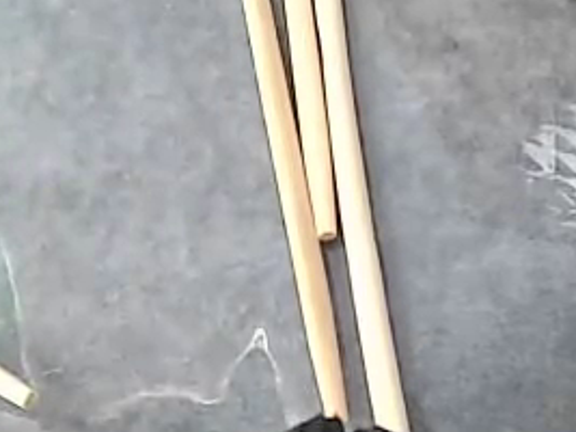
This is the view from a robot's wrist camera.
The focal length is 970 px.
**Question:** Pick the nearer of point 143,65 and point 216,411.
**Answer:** Point 216,411

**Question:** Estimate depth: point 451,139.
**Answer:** 7.6 in

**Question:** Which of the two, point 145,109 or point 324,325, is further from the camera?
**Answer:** Point 145,109

